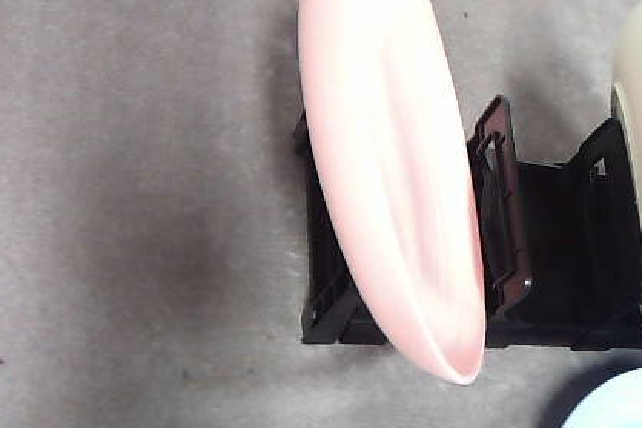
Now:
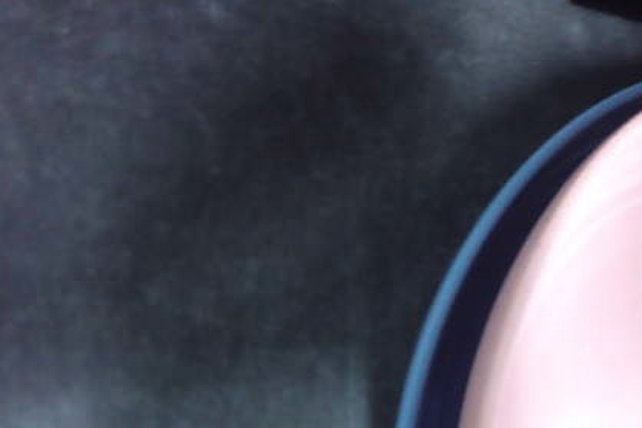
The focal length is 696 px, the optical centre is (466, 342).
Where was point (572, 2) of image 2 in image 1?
[571, 350]
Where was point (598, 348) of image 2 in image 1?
out of view
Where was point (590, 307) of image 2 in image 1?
out of view
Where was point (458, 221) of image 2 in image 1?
out of view
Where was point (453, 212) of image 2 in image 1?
out of view
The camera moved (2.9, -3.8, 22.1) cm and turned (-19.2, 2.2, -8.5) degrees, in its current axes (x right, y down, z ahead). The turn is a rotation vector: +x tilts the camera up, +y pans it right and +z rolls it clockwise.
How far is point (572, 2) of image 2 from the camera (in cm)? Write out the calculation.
Match in image 1: (571, 350)
Lens distortion: small
With the camera's turn undone = (571, 350) rotated by (19.2, -2.2, 8.5) degrees = (564, 125)
Disparity in y = 125 - 2 = 123 px
Pixels from centre = 125 - 342 = -217 px
Depth = (focal length * move down - pixels from centre * move ahead) / disparity = (696 * (-3.8) - (-217) * 22.1) / 123 = (-2644.8 - (-4795.7)) / 123 = 2150.9 / 123 = 17.5 cm
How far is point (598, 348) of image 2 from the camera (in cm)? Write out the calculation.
Match in image 1: out of view, so can't triangulate
Depth by eye ≈ 17.9 cm
